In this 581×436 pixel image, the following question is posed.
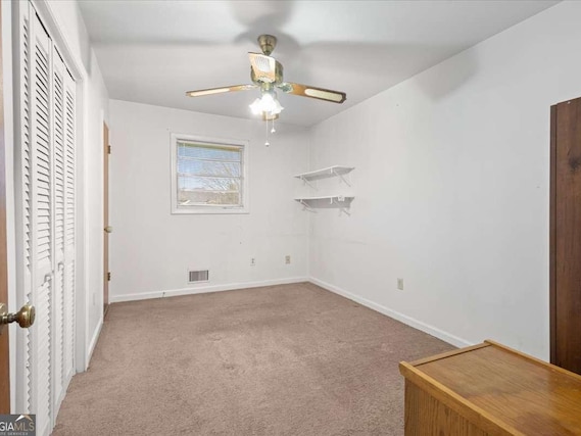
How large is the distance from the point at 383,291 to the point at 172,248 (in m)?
2.72

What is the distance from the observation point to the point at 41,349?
1450 mm

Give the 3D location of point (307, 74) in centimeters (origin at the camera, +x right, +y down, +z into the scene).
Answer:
(17, -142, 302)

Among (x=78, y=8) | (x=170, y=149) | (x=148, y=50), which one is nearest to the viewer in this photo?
(x=78, y=8)

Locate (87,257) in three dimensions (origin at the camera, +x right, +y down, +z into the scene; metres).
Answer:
(-1.49, 0.29, 2.29)

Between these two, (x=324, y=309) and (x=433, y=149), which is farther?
(x=324, y=309)

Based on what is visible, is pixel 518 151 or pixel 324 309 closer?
pixel 518 151

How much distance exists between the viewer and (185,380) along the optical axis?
2087mm

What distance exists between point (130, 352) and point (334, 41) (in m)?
2.97

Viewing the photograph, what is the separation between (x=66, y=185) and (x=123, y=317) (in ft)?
6.29

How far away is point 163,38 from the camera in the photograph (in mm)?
2417

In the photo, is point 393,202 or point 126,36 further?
point 393,202

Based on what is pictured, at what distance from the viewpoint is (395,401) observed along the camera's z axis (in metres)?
1.84

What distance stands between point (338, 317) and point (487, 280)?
4.92 feet

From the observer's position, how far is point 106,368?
2.24m

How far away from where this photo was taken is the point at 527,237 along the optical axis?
209 cm

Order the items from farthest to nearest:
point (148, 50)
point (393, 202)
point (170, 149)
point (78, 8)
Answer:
point (170, 149) > point (393, 202) > point (148, 50) > point (78, 8)

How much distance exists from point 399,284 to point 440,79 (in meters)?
2.00

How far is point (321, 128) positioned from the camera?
15.2 feet

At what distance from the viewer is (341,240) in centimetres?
415

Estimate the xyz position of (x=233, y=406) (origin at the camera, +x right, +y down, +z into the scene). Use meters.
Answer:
(-0.33, 1.10, 1.80)

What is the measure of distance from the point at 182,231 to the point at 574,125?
3.96 m

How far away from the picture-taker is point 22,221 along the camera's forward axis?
1.17 m
